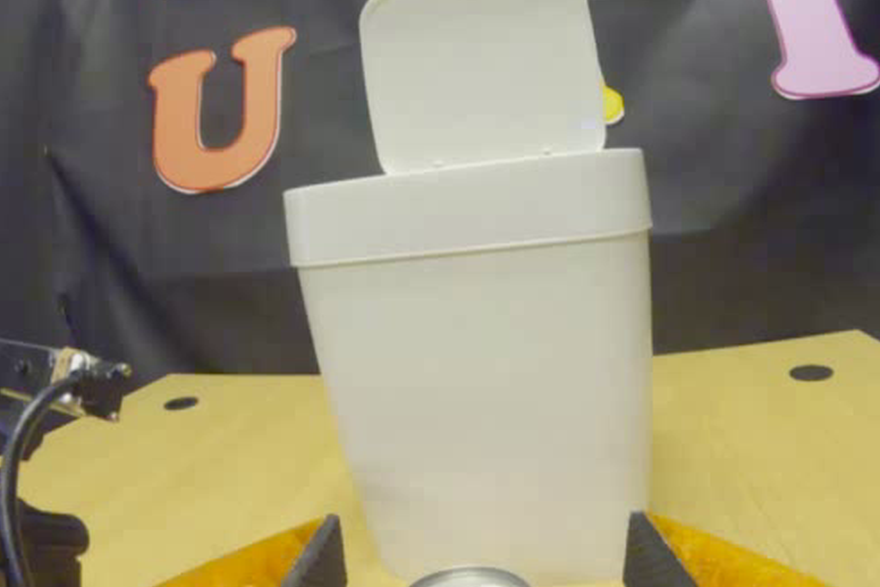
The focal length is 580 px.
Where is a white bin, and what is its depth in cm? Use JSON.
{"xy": [469, 255], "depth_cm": 27.0}
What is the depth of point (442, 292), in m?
0.277
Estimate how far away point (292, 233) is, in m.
0.288
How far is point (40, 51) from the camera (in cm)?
82.9
